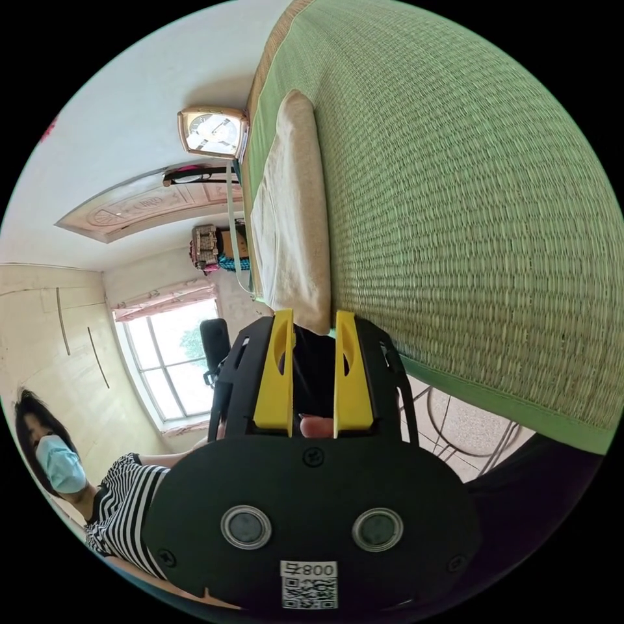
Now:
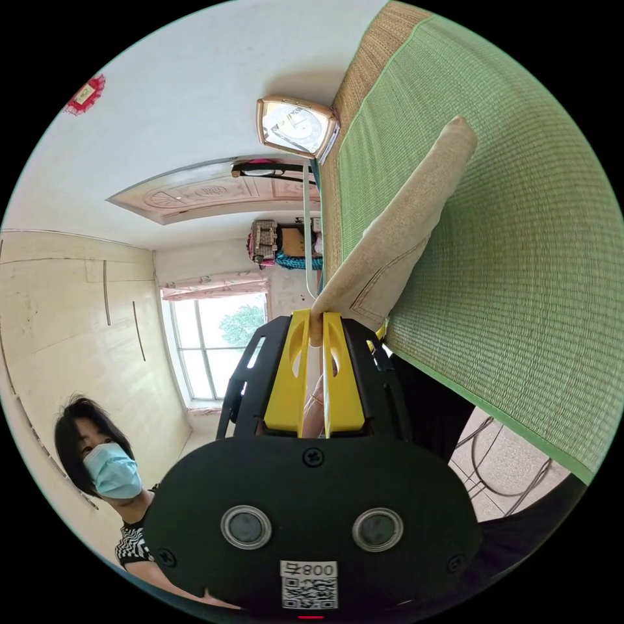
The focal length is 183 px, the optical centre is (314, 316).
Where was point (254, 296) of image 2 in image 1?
[204, 303]
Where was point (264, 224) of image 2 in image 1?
[204, 229]
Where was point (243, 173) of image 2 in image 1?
[174, 181]
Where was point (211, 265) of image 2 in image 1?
[158, 278]
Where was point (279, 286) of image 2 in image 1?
[228, 290]
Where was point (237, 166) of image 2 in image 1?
[168, 175]
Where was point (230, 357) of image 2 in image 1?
[192, 371]
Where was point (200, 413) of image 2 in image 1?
[174, 434]
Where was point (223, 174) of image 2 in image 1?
[156, 185]
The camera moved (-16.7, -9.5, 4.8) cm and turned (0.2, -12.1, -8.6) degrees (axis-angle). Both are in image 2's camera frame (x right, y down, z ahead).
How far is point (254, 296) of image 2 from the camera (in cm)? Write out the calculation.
Match in image 1: (204, 303)
Lens distortion: too large to triangulate
Estimated depth ≈ 344.0 cm
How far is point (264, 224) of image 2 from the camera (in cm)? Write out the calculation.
Match in image 1: (204, 229)
Lens distortion: too large to triangulate
Estimated depth ≈ 232.3 cm
